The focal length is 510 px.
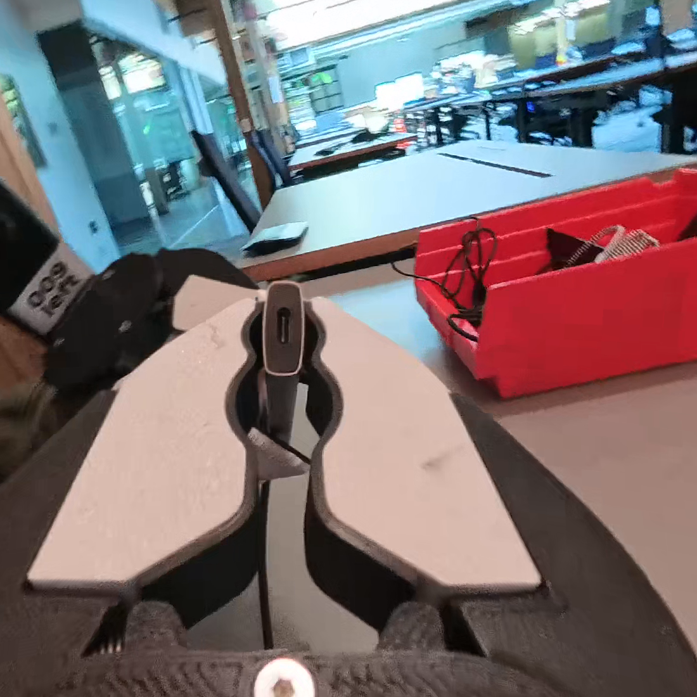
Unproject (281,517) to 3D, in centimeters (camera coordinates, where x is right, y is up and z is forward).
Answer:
(-5.0, -11.6, 34.8)

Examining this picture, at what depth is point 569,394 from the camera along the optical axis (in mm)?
428

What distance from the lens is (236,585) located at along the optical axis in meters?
0.075

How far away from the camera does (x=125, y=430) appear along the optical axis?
8.2cm

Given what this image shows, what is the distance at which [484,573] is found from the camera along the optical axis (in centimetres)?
6.9

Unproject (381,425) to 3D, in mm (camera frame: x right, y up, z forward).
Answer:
(5, -13, 89)

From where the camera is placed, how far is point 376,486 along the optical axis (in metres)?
0.078

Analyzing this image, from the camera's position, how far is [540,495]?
0.080 m

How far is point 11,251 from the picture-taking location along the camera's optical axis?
19.2 centimetres

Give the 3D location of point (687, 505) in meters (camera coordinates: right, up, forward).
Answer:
(0.182, -0.087, 0.312)

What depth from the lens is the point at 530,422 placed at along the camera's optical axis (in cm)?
40.3

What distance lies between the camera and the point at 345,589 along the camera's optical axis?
7.5 cm
